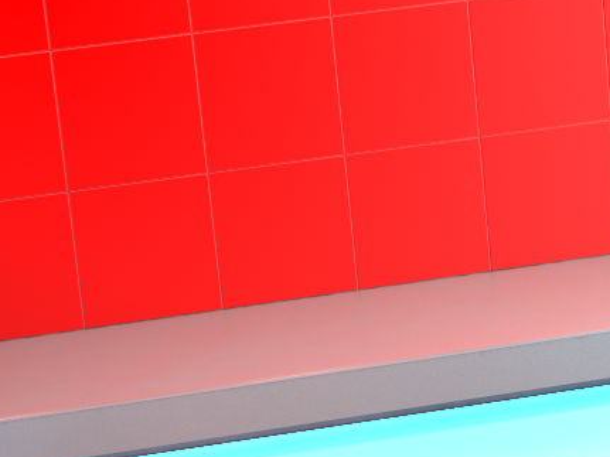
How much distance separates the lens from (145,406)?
3731 mm

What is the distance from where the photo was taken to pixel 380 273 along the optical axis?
467cm

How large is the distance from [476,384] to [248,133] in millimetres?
1182

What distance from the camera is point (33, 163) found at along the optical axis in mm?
4302

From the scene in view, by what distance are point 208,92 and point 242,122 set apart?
6.4 inches

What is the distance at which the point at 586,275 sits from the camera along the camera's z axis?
461 centimetres

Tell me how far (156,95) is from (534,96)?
1378mm

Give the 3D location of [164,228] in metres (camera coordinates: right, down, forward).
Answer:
(-0.50, 0.00, 4.45)

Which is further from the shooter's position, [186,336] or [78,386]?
[186,336]

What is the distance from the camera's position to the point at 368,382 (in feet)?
12.7

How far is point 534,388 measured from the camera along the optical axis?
399 centimetres

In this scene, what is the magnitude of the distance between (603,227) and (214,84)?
1551 mm

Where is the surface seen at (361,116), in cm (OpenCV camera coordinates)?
(20, -40, 454)

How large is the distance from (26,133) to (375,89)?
49.4 inches

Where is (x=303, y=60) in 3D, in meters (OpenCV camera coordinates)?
(0.00, -0.60, 4.44)

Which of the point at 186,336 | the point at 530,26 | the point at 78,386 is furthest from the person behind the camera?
the point at 530,26

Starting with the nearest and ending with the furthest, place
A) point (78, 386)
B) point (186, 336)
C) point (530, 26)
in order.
point (78, 386)
point (186, 336)
point (530, 26)

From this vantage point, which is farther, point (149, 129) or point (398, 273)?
point (398, 273)

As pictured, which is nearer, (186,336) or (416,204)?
(186,336)

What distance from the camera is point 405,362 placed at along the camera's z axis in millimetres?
3885

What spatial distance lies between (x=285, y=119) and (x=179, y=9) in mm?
548

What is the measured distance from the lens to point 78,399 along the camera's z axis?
12.3ft

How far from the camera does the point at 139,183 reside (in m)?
4.40
